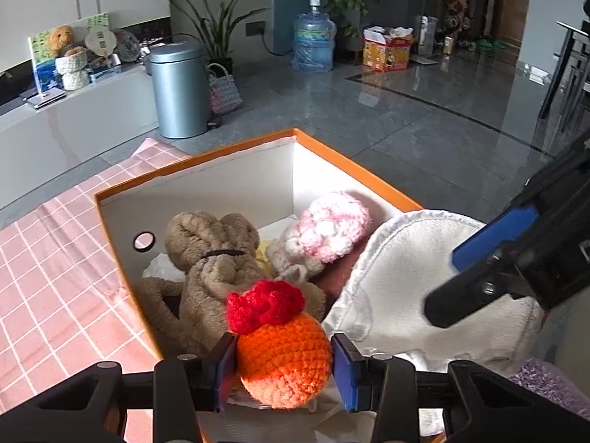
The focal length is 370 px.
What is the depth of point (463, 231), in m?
0.230
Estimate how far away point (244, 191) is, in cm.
36.1
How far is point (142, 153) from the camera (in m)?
0.530
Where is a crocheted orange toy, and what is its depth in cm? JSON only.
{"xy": [285, 358], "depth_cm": 11.1}
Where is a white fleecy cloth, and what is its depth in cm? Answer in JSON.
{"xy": [405, 260], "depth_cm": 22.1}
